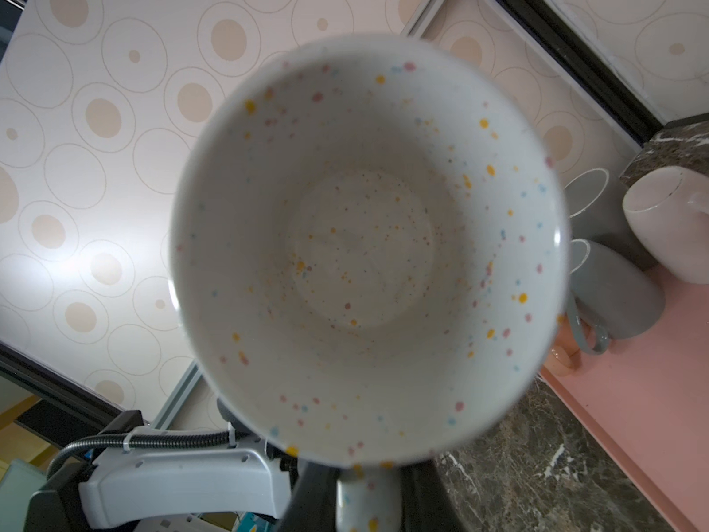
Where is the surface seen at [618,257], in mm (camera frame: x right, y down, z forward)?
(292, -9, 313)

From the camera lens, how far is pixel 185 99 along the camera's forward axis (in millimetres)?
526

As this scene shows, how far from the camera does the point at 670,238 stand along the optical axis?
273mm

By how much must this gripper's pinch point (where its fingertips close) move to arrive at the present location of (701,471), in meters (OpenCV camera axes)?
(0.273, 0.104, 0.128)

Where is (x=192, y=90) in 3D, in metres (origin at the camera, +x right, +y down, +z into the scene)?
(-0.276, -0.281, 0.522)

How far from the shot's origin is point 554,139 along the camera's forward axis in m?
0.527

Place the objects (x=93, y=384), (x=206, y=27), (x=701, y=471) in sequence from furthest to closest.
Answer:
(x=93, y=384)
(x=206, y=27)
(x=701, y=471)

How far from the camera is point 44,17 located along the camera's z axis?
0.501m

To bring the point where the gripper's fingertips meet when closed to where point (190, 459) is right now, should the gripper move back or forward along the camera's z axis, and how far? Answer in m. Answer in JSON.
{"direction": "forward", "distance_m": 0.175}

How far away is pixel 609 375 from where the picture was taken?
1.059 feet

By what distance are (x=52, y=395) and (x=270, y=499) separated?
62.9 centimetres

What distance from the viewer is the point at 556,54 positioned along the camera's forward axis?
1.595 ft

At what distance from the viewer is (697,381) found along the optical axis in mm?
253

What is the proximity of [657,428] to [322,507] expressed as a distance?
362 millimetres

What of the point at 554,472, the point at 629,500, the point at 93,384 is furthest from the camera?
the point at 93,384

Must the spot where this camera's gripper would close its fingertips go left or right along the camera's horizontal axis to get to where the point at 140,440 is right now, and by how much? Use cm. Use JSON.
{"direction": "left", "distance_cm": 20.2}

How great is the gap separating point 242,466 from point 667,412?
386mm

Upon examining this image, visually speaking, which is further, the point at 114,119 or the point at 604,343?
the point at 114,119

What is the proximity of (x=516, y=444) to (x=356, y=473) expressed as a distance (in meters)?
0.413

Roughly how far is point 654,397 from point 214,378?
1.305 ft

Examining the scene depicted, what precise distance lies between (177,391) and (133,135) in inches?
17.78

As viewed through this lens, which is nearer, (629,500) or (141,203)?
(629,500)

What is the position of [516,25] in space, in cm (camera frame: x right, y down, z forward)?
(27.4, -38.1, 48.4)

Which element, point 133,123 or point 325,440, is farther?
point 133,123

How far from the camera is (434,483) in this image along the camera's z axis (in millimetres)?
67

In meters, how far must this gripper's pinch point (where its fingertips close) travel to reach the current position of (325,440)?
0.035

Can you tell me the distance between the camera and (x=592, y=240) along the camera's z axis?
1.159 ft
